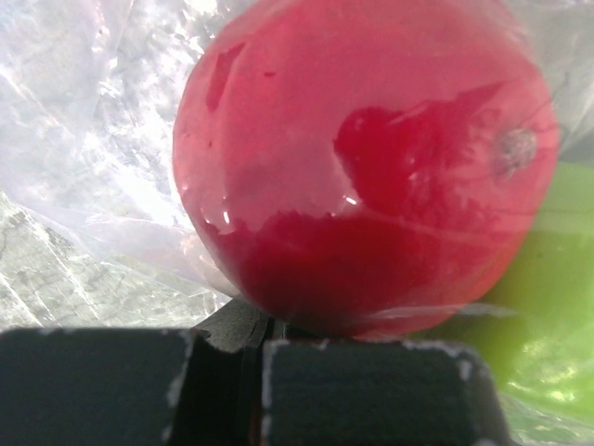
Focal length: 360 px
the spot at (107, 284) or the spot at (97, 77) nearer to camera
The spot at (97, 77).
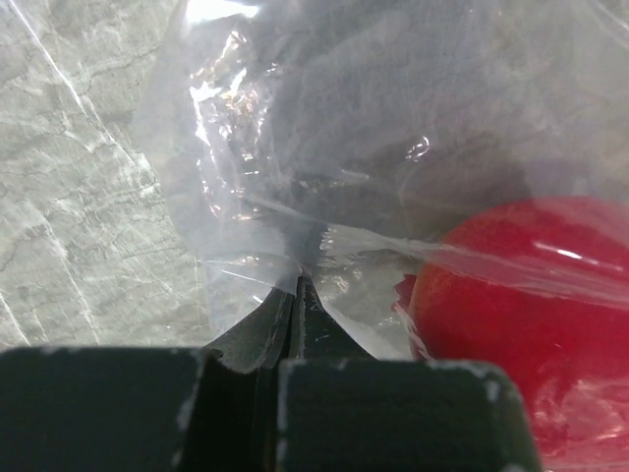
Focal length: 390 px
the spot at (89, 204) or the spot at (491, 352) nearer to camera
The spot at (491, 352).
